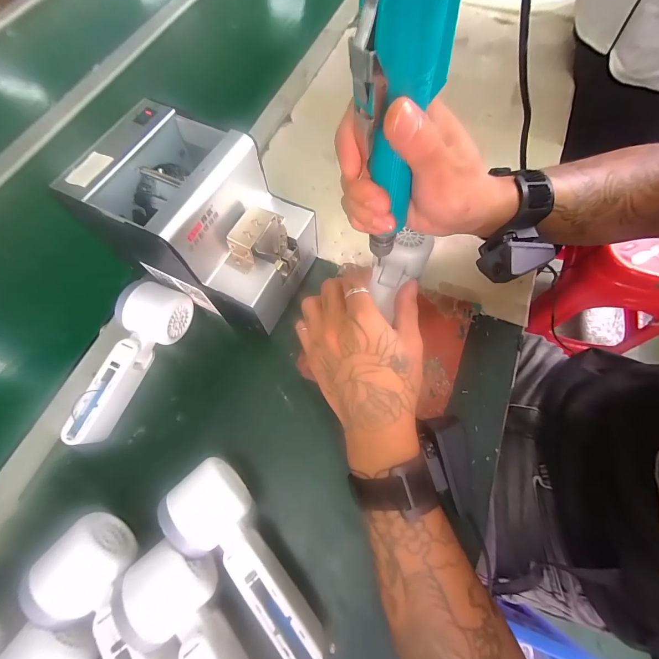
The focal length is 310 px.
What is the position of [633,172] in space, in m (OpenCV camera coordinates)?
(0.265, -0.138, 0.271)

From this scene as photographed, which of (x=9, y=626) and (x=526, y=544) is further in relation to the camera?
(x=526, y=544)

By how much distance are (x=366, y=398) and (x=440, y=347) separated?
0.349 ft

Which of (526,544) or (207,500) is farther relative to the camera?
(526,544)

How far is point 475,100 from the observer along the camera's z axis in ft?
1.579

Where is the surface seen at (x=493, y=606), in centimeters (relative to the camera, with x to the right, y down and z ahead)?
(11.3, 19.1, 21.9)

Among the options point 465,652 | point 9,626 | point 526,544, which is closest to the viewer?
point 465,652

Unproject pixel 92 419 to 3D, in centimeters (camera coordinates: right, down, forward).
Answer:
(-21.6, 8.2, 28.5)

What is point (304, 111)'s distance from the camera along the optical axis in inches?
18.48

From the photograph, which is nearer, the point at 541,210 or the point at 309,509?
the point at 541,210

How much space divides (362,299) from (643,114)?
1.844 feet

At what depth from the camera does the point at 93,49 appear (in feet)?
3.149

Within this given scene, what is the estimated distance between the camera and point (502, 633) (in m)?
0.209

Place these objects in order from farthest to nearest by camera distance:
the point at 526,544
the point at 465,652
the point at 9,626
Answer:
the point at 526,544 → the point at 9,626 → the point at 465,652

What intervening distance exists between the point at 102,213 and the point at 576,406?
544 millimetres

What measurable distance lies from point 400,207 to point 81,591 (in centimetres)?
36.4

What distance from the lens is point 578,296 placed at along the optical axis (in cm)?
74.5

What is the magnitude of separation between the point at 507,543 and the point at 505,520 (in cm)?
2.5

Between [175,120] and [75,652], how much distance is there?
1.390ft

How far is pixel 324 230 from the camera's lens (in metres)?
0.400

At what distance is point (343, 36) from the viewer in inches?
21.39

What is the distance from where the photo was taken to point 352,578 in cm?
27.2

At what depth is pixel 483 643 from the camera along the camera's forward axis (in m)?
0.200
